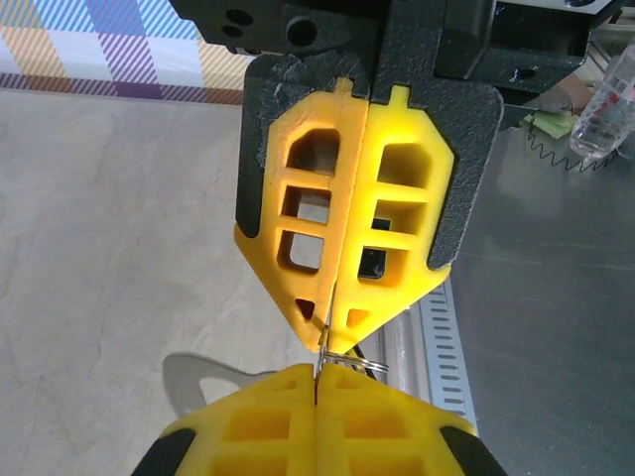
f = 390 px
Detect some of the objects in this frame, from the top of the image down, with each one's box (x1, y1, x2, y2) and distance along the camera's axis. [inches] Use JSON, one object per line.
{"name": "checkered cloth", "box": [0, 0, 248, 104], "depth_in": 27.3}
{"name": "clear plastic bottle", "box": [570, 43, 635, 161], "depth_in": 22.5}
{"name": "black spiral wire", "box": [526, 119, 617, 173], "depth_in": 25.4}
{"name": "perforated metal strip", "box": [418, 279, 476, 426], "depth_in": 15.5}

